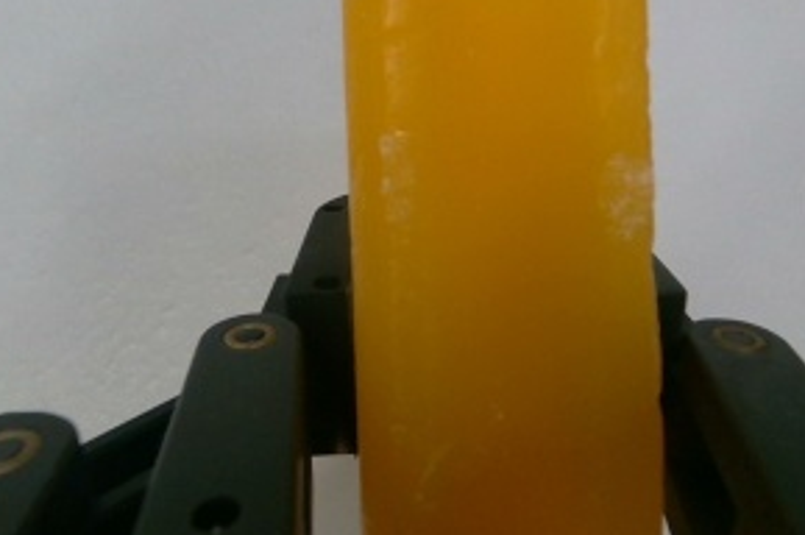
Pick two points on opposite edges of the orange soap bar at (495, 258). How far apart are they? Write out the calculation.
True size ≈ 3.6 cm
Endpoints: (355, 263), (650, 253)
Size in pixels = sqrt((650 - 355)^2 + (263 - 253)^2) = 295 px
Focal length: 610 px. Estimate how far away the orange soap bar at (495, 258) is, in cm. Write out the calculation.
Depth = focal length * true size / size in pixels = 610 * 3.6 / 295 = 7.4 cm
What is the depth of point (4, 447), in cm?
5.9
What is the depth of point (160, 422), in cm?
7.4
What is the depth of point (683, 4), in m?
0.167
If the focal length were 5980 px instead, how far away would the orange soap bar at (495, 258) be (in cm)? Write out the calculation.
Depth = focal length * true size / size in pixels = 5980 * 3.6 / 295 = 73.0 cm
